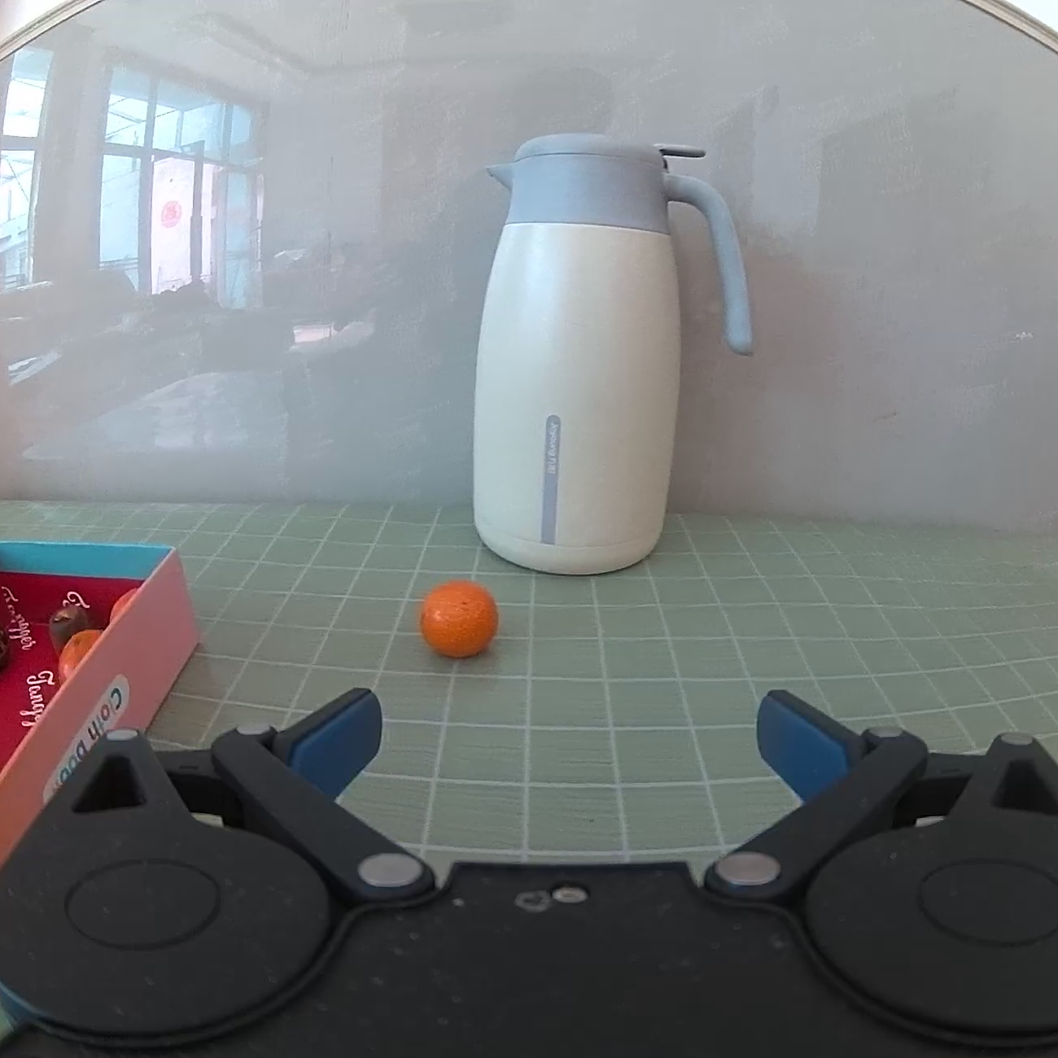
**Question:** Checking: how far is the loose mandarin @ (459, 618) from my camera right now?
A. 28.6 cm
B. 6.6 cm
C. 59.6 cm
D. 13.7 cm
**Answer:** A. 28.6 cm

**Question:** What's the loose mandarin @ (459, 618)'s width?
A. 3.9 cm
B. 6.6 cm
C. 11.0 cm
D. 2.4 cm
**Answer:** A. 3.9 cm

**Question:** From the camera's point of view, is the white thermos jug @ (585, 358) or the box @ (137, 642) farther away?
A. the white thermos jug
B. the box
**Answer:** A. the white thermos jug

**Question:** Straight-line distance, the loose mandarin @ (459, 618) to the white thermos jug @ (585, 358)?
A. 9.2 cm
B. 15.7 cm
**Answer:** B. 15.7 cm

